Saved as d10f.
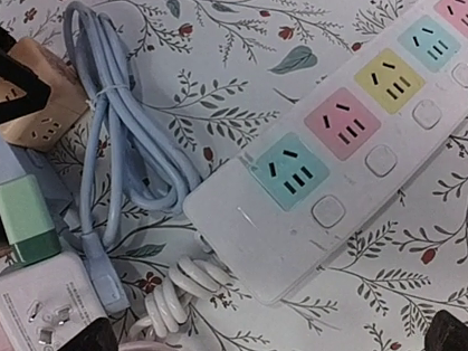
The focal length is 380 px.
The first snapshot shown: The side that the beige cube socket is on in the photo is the left.
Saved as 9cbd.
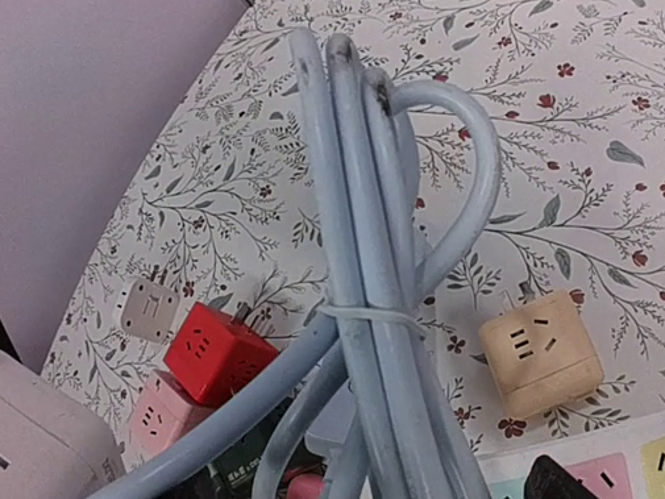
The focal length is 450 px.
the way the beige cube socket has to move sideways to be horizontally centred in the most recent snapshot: left.
